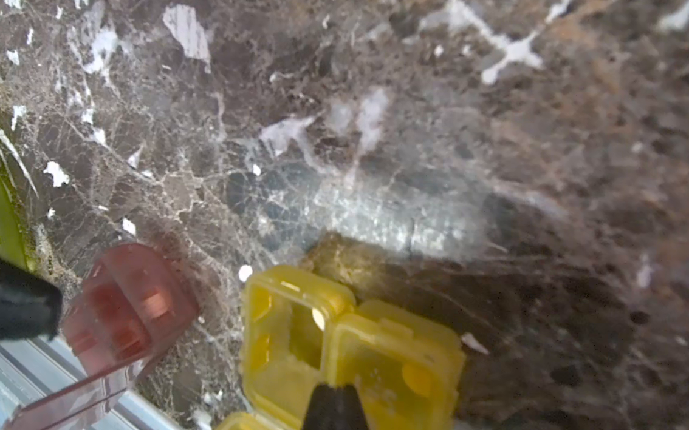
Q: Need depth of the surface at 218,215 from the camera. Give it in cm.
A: 14.3 cm
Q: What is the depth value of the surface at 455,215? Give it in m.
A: 0.103 m
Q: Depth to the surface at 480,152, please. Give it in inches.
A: 3.8 in
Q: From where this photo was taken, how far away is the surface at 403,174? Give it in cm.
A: 10.7 cm
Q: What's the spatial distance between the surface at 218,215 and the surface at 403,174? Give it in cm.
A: 7.1 cm
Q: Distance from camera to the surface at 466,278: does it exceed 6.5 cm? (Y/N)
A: Y
